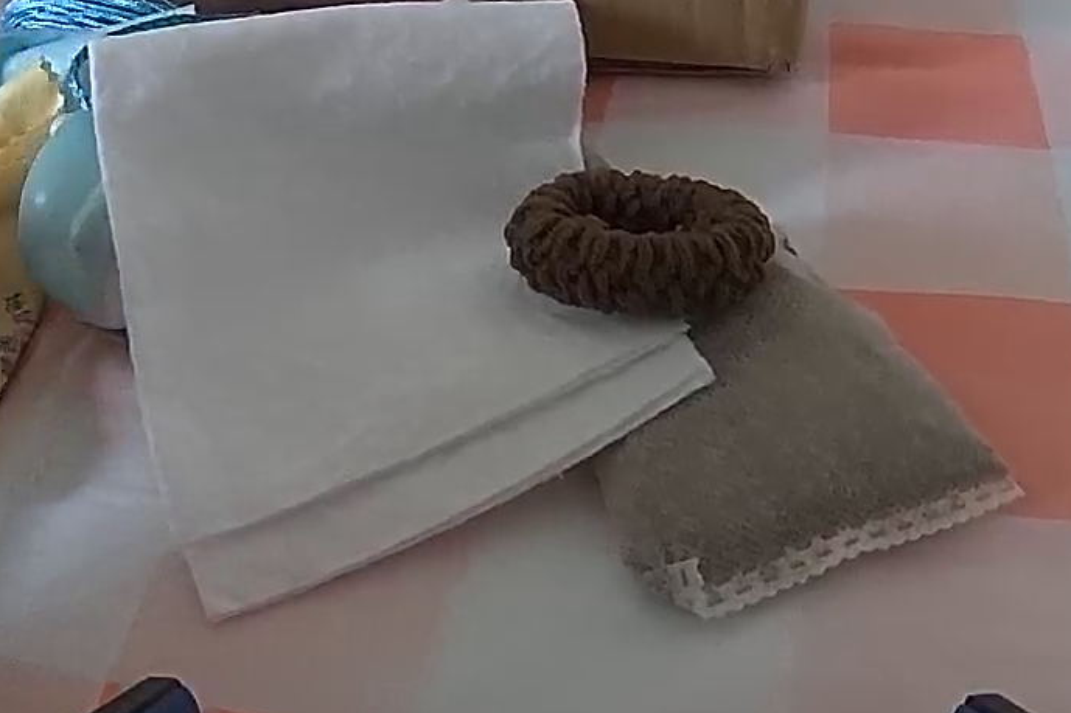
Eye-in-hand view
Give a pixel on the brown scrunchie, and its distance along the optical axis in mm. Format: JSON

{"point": [638, 243], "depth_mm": 198}

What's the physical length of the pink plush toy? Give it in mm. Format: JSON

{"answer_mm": null}

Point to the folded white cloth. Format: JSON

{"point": [355, 235]}

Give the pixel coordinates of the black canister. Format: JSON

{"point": null}

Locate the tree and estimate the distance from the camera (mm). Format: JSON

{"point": null, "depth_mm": null}

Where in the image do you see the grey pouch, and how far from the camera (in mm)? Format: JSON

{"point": [805, 468], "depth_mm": 185}

